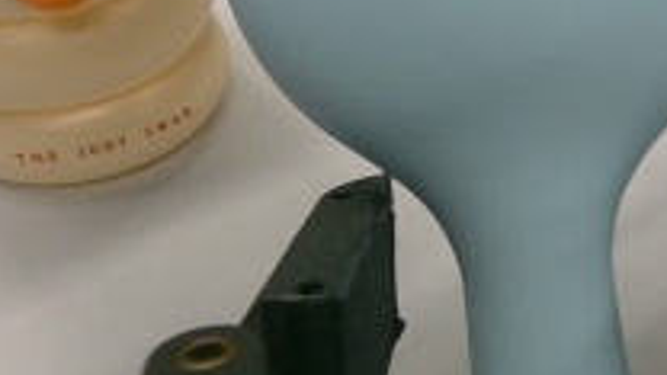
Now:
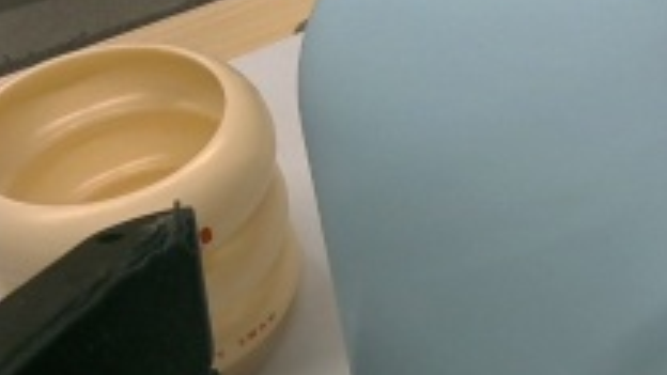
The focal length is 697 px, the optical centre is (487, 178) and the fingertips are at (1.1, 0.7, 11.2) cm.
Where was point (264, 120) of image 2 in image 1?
out of view
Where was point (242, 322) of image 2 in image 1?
[150, 109]
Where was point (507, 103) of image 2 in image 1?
out of view
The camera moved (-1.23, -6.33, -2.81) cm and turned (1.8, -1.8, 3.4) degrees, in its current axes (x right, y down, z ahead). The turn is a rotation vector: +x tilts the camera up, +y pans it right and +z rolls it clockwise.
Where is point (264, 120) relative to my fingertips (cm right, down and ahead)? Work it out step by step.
In image 1: out of view, so can't triangulate
Depth: about 24.3 cm
Right of the camera = (x - centre x) * depth / focal length = (264 - 487) * 24.3 / 697 = -7.8 cm
Down from the camera = (y - centre y) * depth / focal length = (120 - 178) * 24.3 / 697 = -2.0 cm
Offset = (right, down, depth) - fingertips = (-7.8, -2.0, 24.3) - (1.1, 0.7, 11.2) = (-8.9, -2.7, 13.1) cm
Would closing now pinch that exact spot? no
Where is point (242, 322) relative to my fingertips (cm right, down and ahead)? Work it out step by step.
In image 1: (150, 109)
Lens distortion: small
Without the rotation = (150, 109) rotated by (-1.8, 1.8, -3.4) degrees = (175, 151)
Parallax in y = 151 - 322 = -171 px
Pixels from centre = 151 - 178 = -27 px
Depth = (focal length * move down - pixels from centre * move ahead) / parallax = (697 * (-6.33) - (-27) * (-2.81)) / (-171) = (-4412.01 - 75.87) / (-171) = -4487.88 / (-171) = 26.2 cm
Right of the camera = (x - centre x) * depth / focal length = (242 - 487) * 26.2 / 697 = -9.2 cm
Down from the camera = (y - centre y) * depth / focal length = (322 - 178) * 26.2 / 697 = 5.4 cm
Offset = (right, down, depth) - fingertips = (-9.2, 5.4, 26.2) - (1.1, 0.7, 11.2) = (-10.3, 4.7, 15.0) cm
Would closing now pinch that exact spot? no
